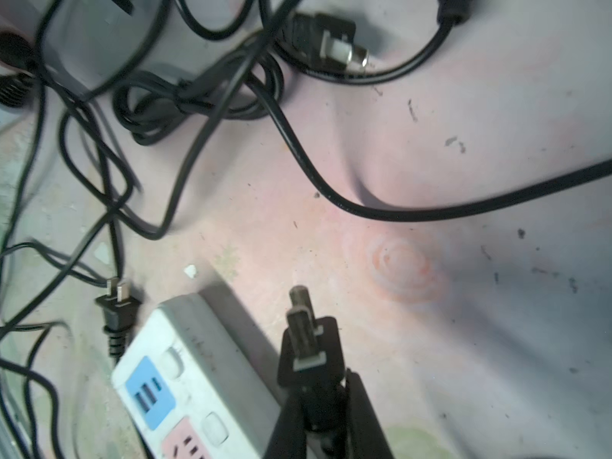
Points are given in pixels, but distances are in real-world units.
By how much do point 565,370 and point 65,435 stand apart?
40.9 centimetres

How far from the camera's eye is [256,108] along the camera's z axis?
14.7 cm

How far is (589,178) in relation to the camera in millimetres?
91

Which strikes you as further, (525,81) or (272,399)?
(272,399)

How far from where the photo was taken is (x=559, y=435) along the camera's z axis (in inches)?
3.93

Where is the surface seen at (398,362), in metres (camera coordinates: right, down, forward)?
(0.047, 0.062, 0.126)

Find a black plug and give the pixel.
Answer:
[309, 354]

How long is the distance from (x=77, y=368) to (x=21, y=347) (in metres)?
0.101

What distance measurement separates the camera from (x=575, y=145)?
0.312 ft

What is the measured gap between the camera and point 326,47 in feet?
0.381

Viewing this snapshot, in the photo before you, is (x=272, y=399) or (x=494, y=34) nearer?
(x=494, y=34)

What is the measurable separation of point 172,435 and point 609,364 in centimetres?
21.3

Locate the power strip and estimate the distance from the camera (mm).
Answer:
(186, 342), 145 mm

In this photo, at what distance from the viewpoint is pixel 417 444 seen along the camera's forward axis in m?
0.124

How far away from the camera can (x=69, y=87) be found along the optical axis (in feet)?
0.748

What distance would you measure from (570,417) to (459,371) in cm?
4.2

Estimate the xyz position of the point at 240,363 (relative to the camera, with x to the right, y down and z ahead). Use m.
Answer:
(-0.039, 0.076, 0.156)

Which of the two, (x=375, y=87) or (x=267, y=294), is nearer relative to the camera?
(x=375, y=87)

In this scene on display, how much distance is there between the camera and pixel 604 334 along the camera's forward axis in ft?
0.306
